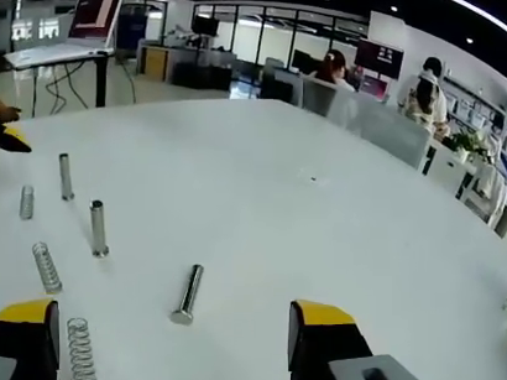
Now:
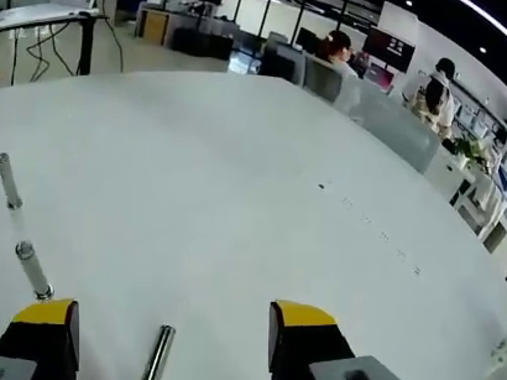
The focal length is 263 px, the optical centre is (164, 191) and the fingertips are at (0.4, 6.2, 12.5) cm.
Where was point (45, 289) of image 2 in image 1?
[102, 247]
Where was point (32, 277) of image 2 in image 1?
[92, 239]
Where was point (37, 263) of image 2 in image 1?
[102, 219]
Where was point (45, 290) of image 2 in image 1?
[102, 248]
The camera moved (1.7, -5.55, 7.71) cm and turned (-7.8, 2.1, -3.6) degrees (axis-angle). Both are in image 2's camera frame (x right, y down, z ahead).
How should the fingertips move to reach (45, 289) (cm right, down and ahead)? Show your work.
In image 1: (102, 247)
Lens distortion: too large to triangulate
Depth by eye ≈ 16.5 cm
Right of the camera ≈ -8.6 cm
Down from the camera ≈ 7.0 cm
From the fingertips = (right, down, depth) − fingertips = (-8.6, 7.0, 16.5) − (0.4, 6.2, 12.5) = (-9.0, 0.8, 4.0) cm
Is that point where the fingertips would close? no
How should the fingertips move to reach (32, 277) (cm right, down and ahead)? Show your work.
In image 1: (92, 239)
Lens distortion: too large to triangulate
Depth by eye ≈ 15.0 cm
Right of the camera ≈ -8.7 cm
Down from the camera ≈ 5.7 cm
From the fingertips = (right, down, depth) − fingertips = (-8.7, 5.7, 15.0) − (0.4, 6.2, 12.5) = (-9.1, -0.5, 2.5) cm
Is that point where the fingertips would close? no
